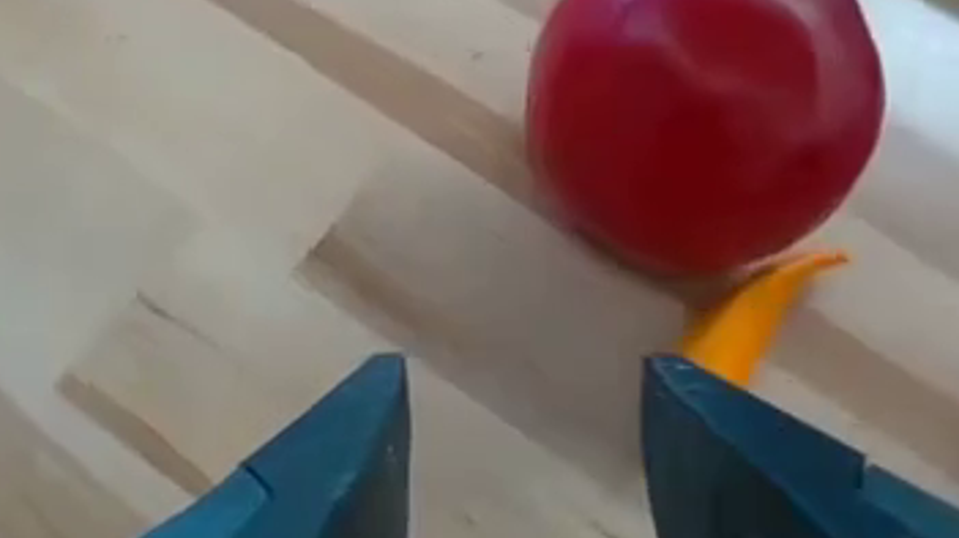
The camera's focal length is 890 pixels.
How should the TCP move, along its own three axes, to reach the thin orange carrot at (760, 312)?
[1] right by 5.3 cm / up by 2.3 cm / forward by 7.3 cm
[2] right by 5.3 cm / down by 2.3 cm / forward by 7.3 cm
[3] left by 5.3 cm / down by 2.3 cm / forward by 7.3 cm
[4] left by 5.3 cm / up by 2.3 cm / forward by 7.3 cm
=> [2]
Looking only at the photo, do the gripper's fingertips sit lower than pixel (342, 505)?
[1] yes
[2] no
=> [2]
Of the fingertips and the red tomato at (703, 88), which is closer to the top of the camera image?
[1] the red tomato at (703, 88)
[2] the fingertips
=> [1]
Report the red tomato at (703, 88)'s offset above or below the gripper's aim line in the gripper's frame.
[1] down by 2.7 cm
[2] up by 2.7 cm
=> [2]
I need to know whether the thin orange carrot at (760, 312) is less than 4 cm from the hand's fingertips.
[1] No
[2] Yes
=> [1]
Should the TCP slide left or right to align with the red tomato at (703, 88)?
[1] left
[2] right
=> [2]
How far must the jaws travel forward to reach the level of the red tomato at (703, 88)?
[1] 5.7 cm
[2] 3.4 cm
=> [1]
